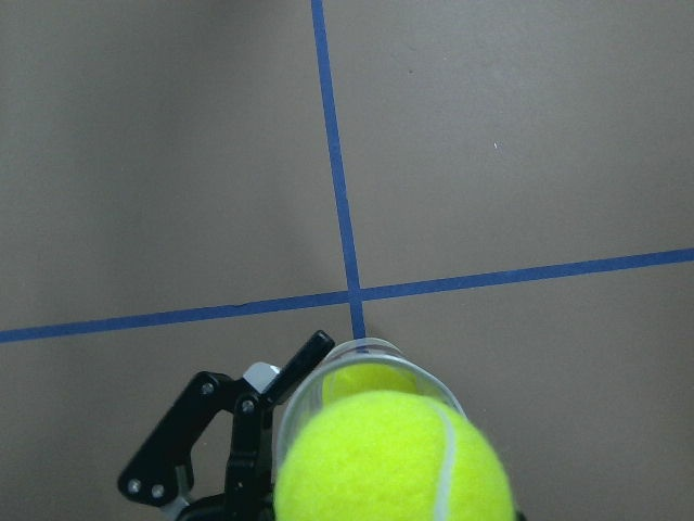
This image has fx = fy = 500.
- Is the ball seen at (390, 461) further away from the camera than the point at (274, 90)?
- No.
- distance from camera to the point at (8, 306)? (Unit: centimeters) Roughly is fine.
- Looking through the camera, the point at (8, 306) is about 42 centimeters away.
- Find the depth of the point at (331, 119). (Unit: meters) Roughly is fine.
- The camera sees the point at (331, 119) at a depth of 0.43 meters.
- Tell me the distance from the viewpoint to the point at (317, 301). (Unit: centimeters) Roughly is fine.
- Measured from the camera, the point at (317, 301) is 41 centimeters away.
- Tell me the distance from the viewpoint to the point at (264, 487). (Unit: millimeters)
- The point at (264, 487) sits 206 millimeters from the camera.
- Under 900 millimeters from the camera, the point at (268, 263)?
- Yes.
